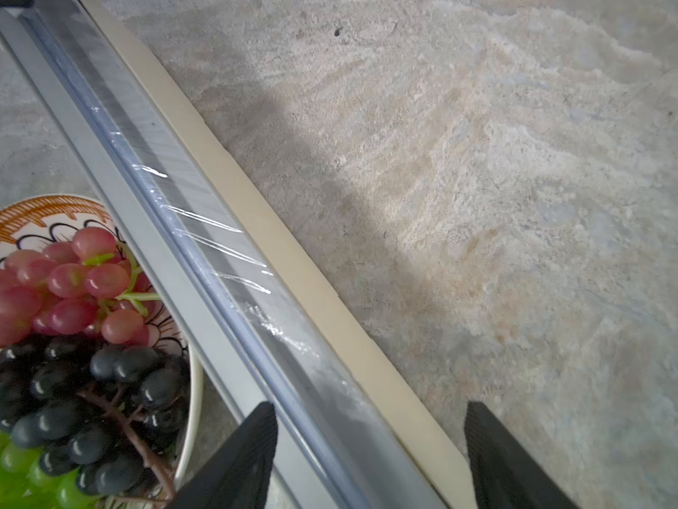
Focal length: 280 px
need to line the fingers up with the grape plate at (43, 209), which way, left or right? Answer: For alignment with the grape plate at (43, 209), the direction of travel is left.
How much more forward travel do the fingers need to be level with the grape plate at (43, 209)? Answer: For the fingertips to be even with the grape plate at (43, 209), the arm must advance 103mm.
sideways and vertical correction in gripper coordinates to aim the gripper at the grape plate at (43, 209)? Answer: The alignment correction needed for the grape plate at (43, 209) in the end effector's frame is 206mm left and 33mm up.
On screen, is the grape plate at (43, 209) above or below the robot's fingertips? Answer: In the image, the grape plate at (43, 209) is above the robot's fingertips.
